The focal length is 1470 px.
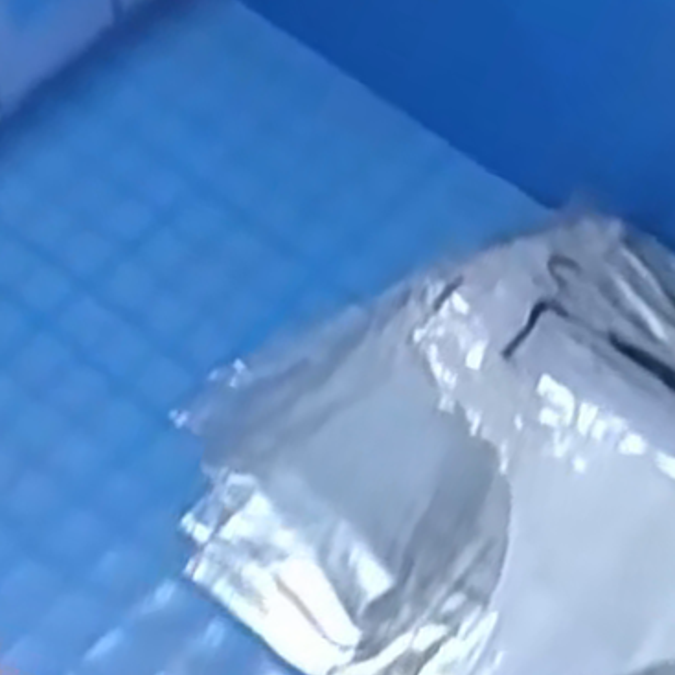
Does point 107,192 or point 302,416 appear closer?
point 302,416

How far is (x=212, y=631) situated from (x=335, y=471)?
11.6cm

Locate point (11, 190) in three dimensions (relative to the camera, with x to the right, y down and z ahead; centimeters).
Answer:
(-20.4, -9.2, 94.4)

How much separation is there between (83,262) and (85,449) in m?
0.130

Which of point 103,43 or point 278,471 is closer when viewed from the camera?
point 278,471

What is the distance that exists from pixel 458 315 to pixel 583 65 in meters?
0.177

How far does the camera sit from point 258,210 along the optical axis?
94.5 cm

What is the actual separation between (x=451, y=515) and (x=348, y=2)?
1.224 feet

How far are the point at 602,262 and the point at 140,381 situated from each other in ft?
0.920

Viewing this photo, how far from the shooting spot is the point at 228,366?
2.898 feet

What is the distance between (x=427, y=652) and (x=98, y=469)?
0.224 metres

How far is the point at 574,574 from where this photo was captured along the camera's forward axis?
0.797 metres

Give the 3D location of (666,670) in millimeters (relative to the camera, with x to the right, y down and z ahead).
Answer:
(174, 176, 763)

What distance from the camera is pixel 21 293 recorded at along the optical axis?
91.5 cm

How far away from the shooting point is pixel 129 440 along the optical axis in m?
0.856

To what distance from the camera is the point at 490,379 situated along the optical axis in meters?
0.856

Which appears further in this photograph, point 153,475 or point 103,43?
point 103,43

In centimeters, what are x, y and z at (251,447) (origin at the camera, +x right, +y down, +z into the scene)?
(-4.9, 6.3, 83.8)

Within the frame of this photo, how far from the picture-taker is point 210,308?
0.910 meters

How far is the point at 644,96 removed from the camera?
89.7 centimetres

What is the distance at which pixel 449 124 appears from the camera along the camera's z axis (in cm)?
102.4
